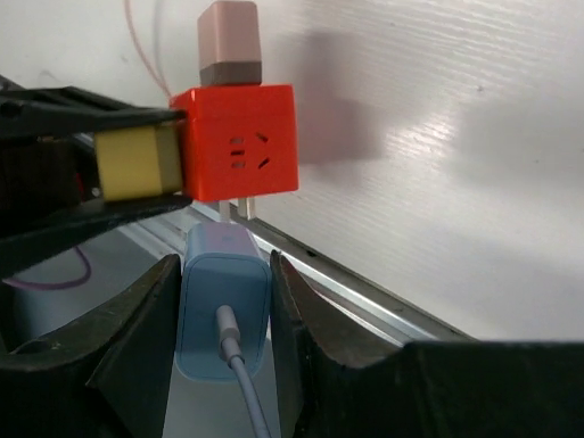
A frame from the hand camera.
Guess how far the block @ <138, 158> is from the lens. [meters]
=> Its depth is about 0.24 m.
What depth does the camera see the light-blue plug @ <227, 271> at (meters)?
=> Its depth is about 0.13 m.
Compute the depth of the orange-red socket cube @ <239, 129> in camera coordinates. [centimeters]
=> The camera is 23 cm from the orange-red socket cube @ <239, 129>.
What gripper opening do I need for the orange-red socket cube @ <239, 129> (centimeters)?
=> I'd estimate 6 cm.
